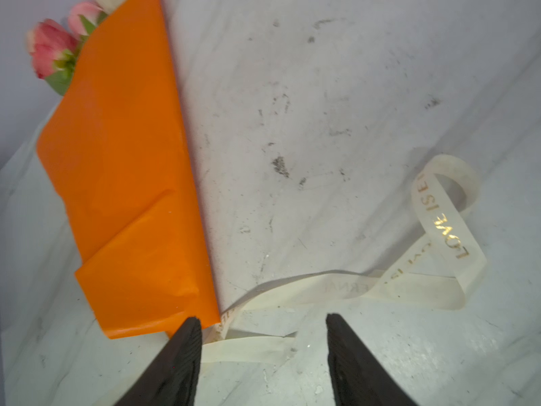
The distance from the camera to the cream ribbon located at (415, 292) is 209 mm.
The spot at pixel (375, 285) has a depth from the camera of 221 mm.
Seen from the camera, the spot at pixel (462, 86) lies at a depth of 206 mm.
Going straight from the cream ribbon located at (415, 292) to the spot at pixel (462, 86) covers 175 mm.
The distance of the spot at pixel (375, 285) from the spot at pixel (213, 91) is about 297 mm.
Between the spot at pixel (191, 125) and the spot at pixel (295, 283), the one more in the foreground is the spot at pixel (295, 283).
